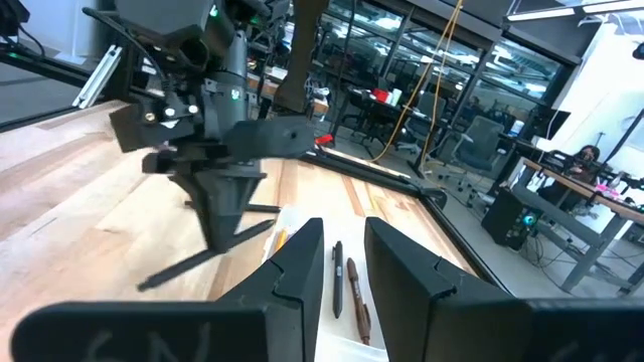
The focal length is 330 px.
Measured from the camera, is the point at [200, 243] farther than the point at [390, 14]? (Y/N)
N

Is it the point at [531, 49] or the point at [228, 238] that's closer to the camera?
point at [228, 238]

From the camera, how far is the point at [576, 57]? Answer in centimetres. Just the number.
447

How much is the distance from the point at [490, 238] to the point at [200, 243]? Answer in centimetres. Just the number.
346

